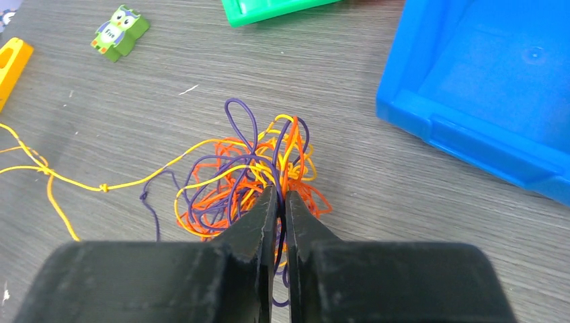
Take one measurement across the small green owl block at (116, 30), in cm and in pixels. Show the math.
Actual size ≈ 4.9 cm
Opposite edges: (105, 22), (134, 44)
Size in the image = √((134 - 105)² + (44 - 22)²) = 36 px
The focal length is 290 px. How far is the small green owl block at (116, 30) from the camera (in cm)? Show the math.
Distance = focal length · actual size / size in the image = 290 · 4.9 / 36 = 39.5 cm
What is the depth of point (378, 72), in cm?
26.9
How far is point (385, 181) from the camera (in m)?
0.236
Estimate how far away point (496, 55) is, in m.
0.240
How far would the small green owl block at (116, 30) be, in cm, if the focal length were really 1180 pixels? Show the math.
Distance = focal length · actual size / size in the image = 1180 · 4.9 / 36 = 160.6 cm
